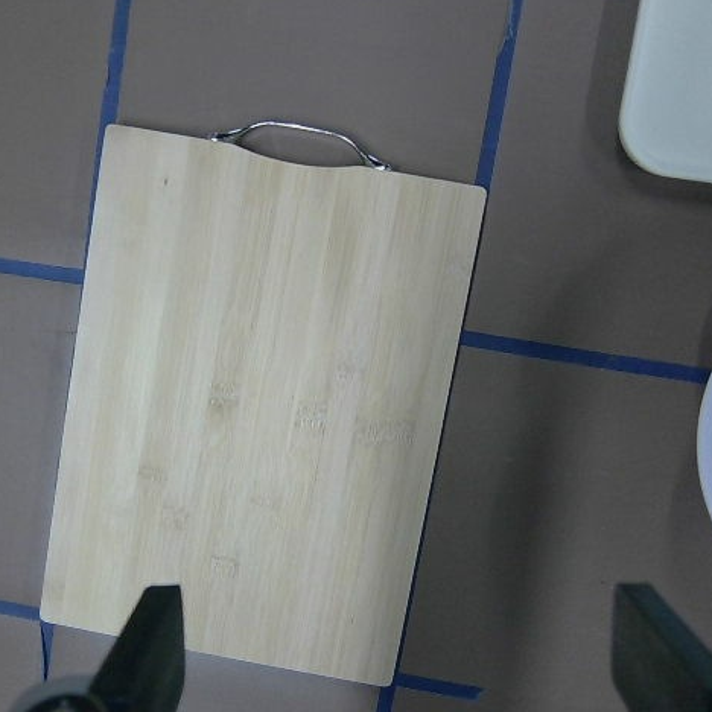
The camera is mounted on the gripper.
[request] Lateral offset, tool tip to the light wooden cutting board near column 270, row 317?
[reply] 58 millimetres left.
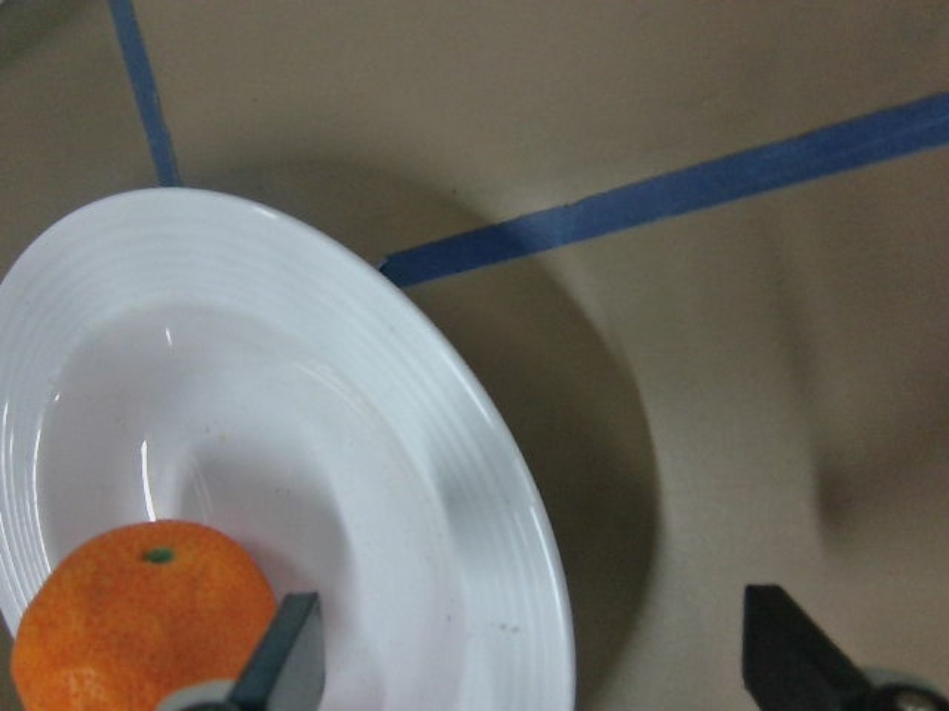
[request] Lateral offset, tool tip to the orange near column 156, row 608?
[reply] 97 millimetres left.
